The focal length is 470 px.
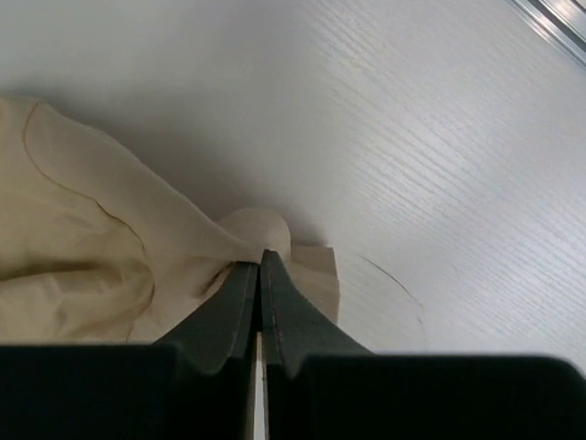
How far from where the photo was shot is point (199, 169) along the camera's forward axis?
0.247 m

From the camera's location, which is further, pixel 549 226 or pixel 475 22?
pixel 549 226

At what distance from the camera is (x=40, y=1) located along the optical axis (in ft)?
0.711

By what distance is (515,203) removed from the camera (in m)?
0.256

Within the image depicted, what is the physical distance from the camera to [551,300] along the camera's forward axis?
0.910 feet

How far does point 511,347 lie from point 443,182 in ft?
0.374

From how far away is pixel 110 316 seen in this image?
9.39 inches

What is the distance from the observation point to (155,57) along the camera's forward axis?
227 mm

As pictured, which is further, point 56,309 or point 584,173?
point 584,173

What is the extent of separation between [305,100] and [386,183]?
61 millimetres

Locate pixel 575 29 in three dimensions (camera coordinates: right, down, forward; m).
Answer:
(0.142, -0.096, 0.243)

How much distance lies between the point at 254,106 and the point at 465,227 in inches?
5.11

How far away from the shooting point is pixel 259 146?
9.57 inches

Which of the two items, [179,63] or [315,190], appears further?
[315,190]

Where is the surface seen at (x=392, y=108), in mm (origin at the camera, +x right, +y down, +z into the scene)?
(49, -56, 237)

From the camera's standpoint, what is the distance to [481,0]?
8.77 inches

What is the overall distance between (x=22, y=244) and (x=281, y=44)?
0.542ft
